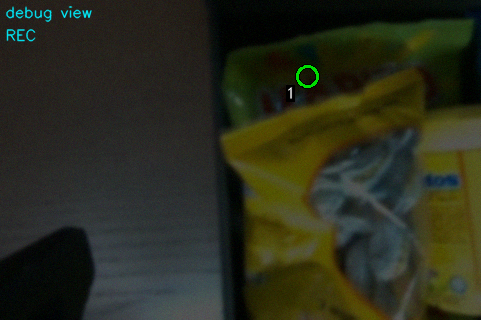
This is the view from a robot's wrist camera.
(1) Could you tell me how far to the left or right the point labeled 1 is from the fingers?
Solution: Right 8 mm
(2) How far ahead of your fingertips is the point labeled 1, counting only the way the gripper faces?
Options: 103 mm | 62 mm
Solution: 103 mm
